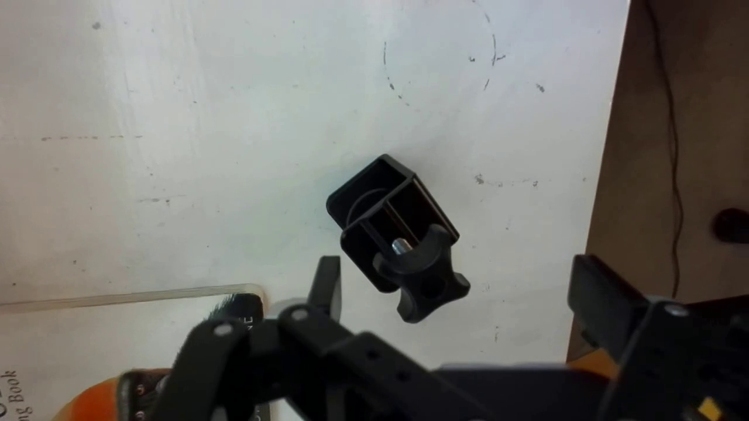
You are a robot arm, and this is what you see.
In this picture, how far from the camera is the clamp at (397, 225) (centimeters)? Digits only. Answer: 22
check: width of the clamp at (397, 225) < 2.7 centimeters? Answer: Nope
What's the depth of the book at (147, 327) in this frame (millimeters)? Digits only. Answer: 273
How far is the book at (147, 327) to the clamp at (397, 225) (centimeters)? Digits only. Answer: 18
